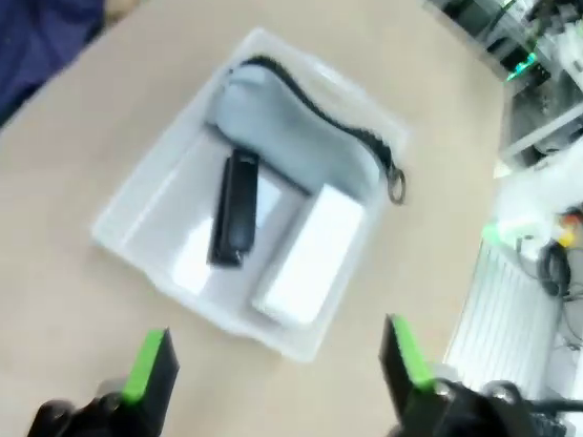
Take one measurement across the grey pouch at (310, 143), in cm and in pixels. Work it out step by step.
True span ≈ 18.6 cm
Opposite edges: (226, 80), (374, 191)
Span in pixels = √((374 - 226)² + (191 - 80)²) = 185 px
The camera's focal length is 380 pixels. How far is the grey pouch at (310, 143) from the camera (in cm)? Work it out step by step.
Distance from the camera = focal length × true span / span in pixels = 380 × 18.6 / 185 = 38.2 cm
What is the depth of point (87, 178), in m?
0.37
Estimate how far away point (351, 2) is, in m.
0.57
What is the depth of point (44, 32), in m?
0.36
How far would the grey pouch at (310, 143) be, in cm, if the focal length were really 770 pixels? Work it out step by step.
Distance from the camera = focal length × true span / span in pixels = 770 × 18.6 / 185 = 77.4 cm
